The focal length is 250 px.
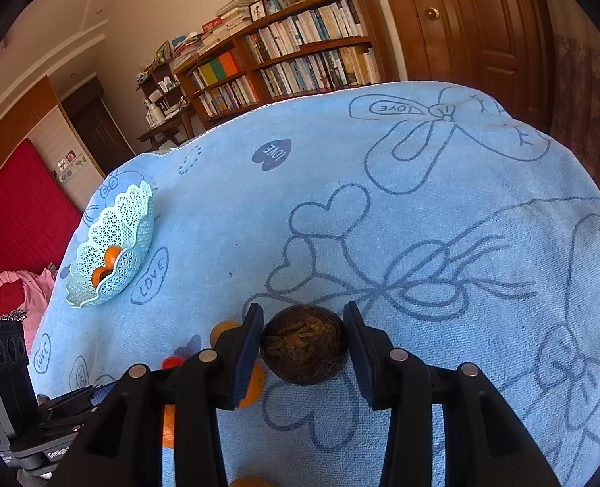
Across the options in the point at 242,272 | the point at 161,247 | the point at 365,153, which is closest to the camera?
the point at 242,272

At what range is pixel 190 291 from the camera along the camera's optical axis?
0.22m

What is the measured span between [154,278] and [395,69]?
1321mm

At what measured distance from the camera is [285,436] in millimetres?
113

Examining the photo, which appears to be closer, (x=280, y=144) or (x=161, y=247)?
(x=161, y=247)

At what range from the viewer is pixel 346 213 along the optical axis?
0.688 ft

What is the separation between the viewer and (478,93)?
259mm

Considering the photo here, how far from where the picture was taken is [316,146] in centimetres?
30.5

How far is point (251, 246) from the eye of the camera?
0.23m

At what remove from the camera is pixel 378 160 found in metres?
0.24

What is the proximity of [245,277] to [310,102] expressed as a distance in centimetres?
33.9

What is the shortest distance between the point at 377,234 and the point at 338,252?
0.112ft

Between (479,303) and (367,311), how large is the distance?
0.249ft

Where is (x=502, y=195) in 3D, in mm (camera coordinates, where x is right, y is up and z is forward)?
(178, 44, 158)

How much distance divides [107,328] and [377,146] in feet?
1.31

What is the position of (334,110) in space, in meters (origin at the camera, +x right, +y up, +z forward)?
(0.057, 0.219, 0.358)

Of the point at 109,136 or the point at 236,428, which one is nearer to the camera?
the point at 236,428

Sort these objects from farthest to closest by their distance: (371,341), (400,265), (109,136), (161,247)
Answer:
(109,136) > (161,247) > (400,265) > (371,341)

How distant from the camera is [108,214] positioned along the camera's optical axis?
33.5 centimetres

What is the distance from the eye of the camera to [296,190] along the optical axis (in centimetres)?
25.2

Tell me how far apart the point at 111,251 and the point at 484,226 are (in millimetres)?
426

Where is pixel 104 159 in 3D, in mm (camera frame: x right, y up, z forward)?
(-4064, 1758, 3642)
